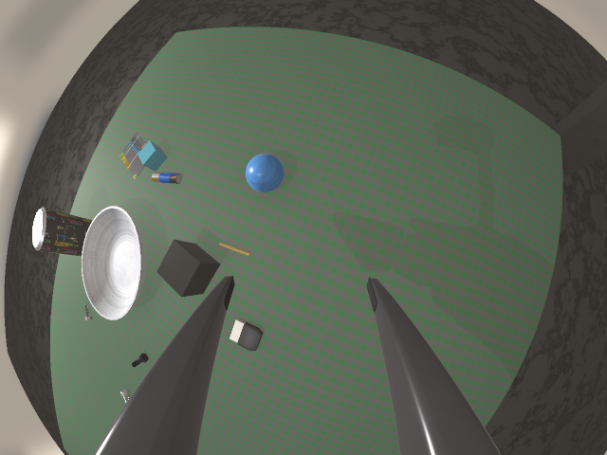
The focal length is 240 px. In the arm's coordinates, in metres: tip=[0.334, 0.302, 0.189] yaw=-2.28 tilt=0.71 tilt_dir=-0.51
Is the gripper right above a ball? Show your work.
Ball: at (265, 172)
Going straight down, the gripper lands at: (319, 275)
Gap right in the image ≈ -0.051 m
Gap up in the image ≈ 0.100 m
Image right, in the arm's axes = (cos(yaw), sin(yaw)) = (cos(-2.28), sin(-2.28)) = (-0.651, -0.759)
Image up, in the arm's axes = (-sin(yaw), cos(yaw)) = (0.759, -0.651)
Move = gap right × image right + gap up × image up = -0.051 × (-0.651, -0.759) + 0.100 × (0.759, -0.651) = (0.109, -0.026) m
Goal = tip + move = (0.334, 0.302) + (0.109, -0.026) = (0.443, 0.276) m
Distance to move = √(0.109² + (-0.026)²) = 0.112 m
Lined up (within 0.02 m)? 0.112 ≥ 0.02, so no
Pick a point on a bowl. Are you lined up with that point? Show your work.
Bowl: at (113, 263)
Going straight down, the gripper lands at: (319, 275)
Gap right in the image ≈ -0.321 m
Gap up in the image ≈ -0.002 m
Image right, in the arm's axes = (cos(yaw), sin(yaw)) = (cos(-2.28), sin(-2.28)) = (-0.651, -0.759)
Image up, in the arm's axes = (-sin(yaw), cos(yaw)) = (0.759, -0.651)
Move = gap right × image right + gap up × image up = -0.321 × (-0.651, -0.759) + (-0.002) × (0.759, -0.651) = (0.207, 0.245) m
Goal = tip + move = (0.334, 0.302) + (0.207, 0.245) = (0.541, 0.547) m
Distance to move = √(0.207² + 0.245²) = 0.321 m
Lined up (within 0.02 m)? 0.321 ≥ 0.02, so no
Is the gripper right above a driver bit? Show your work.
Driver bit: at (234, 249)
Going straight down, the gripper lands at: (319, 275)
Gap right in the image ≈ -0.096 m
Gap up in the image ≈ 0.026 m
Image right, in the arm's axes = (cos(yaw), sin(yaw)) = (cos(-2.28), sin(-2.28)) = (-0.651, -0.759)
Image up, in the arm's axes = (-sin(yaw), cos(yaw)) = (0.759, -0.651)
Move = gap right × image right + gap up × image up = -0.096 × (-0.651, -0.759) + 0.026 × (0.759, -0.651) = (0.082, 0.056) m
Goal = tip + move = (0.334, 0.302) + (0.082, 0.056) = (0.416, 0.358) m
Distance to move = √(0.082² + 0.056²) = 0.099 m
Lined up (within 0.02 m)? 0.099 ≥ 0.02, so no
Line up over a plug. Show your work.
Plug: at (246, 335)
Going straight down, the gripper lands at: (319, 275)
Gap right in the image ≈ -0.079 m
Gap up in the image ≈ -0.069 m
Image right, in the arm's axes = (cos(yaw), sin(yaw)) = (cos(-2.28), sin(-2.28)) = (-0.651, -0.759)
Image up, in the arm's axes = (-sin(yaw), cos(yaw)) = (0.759, -0.651)
Move = gap right × image right + gap up × image up = -0.079 × (-0.651, -0.759) + (-0.069) × (0.759, -0.651) = (-0.001, 0.105) m
Goal = tip + move = (0.334, 0.302) + (-0.001, 0.105) = (0.333, 0.407) m
Distance to move = √((-0.001)² + 0.105²) = 0.105 m
Already lined up (within 0.02 m)? 0.105 ≥ 0.02, so no
